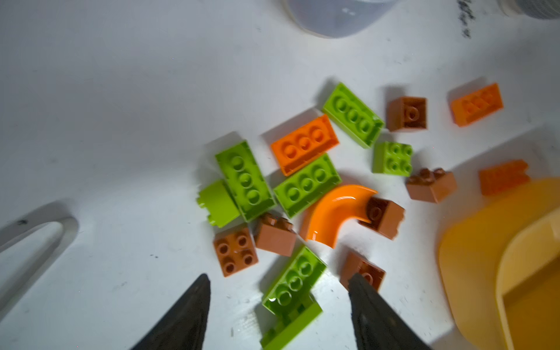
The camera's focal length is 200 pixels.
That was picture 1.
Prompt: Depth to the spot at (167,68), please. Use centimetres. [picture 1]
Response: Seen from the camera, the spot at (167,68) lies at a depth of 18 cm.

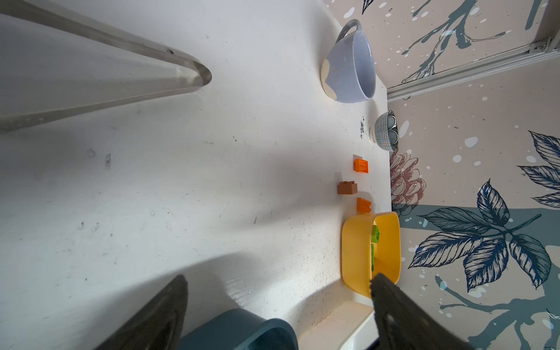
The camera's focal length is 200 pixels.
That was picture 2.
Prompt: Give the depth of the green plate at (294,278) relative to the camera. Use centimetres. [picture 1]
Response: Seen from the camera, the green plate at (294,278) lies at a depth of 19 cm.

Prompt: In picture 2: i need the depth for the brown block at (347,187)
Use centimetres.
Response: Looking through the camera, the brown block at (347,187) is about 41 cm away.

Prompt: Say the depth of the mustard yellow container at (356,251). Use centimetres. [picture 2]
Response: The depth of the mustard yellow container at (356,251) is 39 cm.

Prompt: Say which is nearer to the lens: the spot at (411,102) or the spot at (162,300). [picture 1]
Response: For the spot at (411,102) versus the spot at (162,300), closer to the camera is the spot at (162,300).

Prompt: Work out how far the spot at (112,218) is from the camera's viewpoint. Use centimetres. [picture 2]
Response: Relative to the camera, the spot at (112,218) sits at a depth of 15 cm.

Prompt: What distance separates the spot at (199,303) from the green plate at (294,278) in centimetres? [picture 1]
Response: The distance from the spot at (199,303) to the green plate at (294,278) is 13 cm.

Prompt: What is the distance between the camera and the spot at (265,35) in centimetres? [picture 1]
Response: The range from the camera to the spot at (265,35) is 19 cm.

